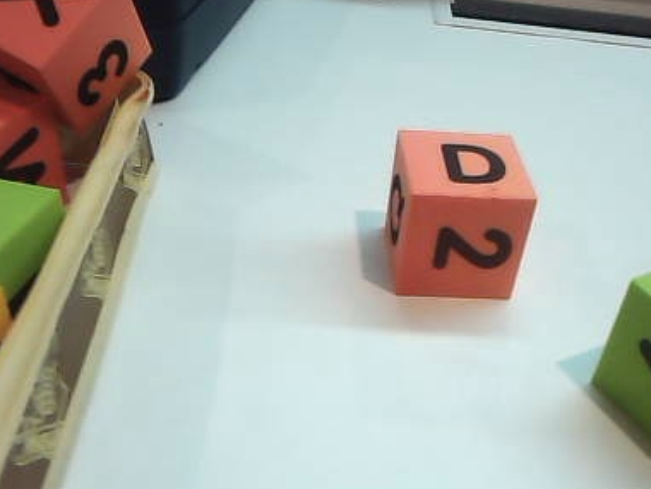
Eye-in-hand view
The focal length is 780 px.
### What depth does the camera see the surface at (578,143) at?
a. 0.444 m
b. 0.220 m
a

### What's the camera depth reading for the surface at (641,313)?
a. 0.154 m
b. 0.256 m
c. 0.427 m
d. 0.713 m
b

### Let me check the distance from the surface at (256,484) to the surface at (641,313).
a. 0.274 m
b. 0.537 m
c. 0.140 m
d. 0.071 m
c

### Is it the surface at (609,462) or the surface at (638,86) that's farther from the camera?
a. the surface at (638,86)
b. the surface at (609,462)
a

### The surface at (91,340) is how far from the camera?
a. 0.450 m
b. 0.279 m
b

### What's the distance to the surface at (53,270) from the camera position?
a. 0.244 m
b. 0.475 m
a

